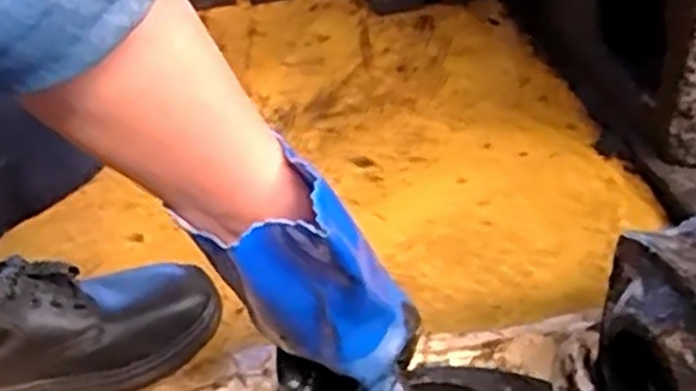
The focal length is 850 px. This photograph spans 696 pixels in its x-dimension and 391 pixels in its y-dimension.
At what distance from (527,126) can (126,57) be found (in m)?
0.589

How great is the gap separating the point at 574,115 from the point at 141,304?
480 millimetres

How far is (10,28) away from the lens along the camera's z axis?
313mm

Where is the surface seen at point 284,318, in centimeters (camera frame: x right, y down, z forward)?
(-3.3, 6.5, 44.1)

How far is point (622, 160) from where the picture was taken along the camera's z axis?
79.9 centimetres

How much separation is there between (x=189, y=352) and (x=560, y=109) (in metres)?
0.466

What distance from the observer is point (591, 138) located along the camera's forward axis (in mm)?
840

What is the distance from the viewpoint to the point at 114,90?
364mm

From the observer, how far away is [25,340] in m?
0.589

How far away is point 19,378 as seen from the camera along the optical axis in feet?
1.998

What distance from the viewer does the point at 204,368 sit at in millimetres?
646

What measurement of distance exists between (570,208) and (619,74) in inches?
6.14

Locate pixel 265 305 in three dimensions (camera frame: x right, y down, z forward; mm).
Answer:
(-42, 57, 436)

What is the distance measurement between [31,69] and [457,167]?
1.805 ft

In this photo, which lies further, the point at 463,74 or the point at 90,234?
the point at 463,74

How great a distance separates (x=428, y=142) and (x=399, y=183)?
7.6cm

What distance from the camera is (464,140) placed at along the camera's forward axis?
2.883 feet

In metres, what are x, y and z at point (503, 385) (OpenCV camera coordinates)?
(0.097, 0.118, 0.515)

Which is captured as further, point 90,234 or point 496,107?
point 496,107

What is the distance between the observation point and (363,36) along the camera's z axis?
1073 mm
